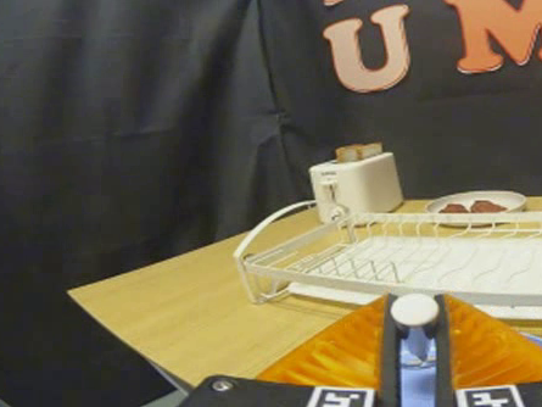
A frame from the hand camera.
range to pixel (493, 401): 65 mm
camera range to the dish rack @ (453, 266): 476 mm
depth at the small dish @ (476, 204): 704 mm
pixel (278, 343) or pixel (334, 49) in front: pixel (278, 343)
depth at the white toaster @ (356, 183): 734 mm
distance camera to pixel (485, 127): 777 mm
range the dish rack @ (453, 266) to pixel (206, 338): 328 mm
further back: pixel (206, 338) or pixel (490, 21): pixel (490, 21)
